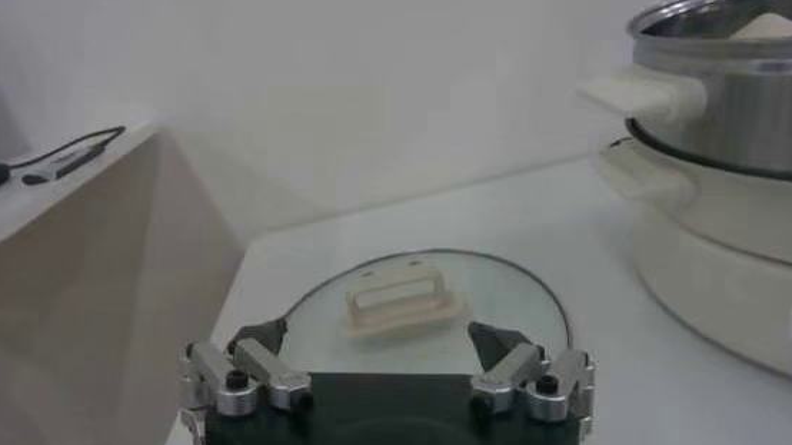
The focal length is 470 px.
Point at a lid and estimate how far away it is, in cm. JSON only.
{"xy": [382, 318], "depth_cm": 40.9}
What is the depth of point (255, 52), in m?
0.601
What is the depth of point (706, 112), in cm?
26.8
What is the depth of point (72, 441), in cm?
91.6
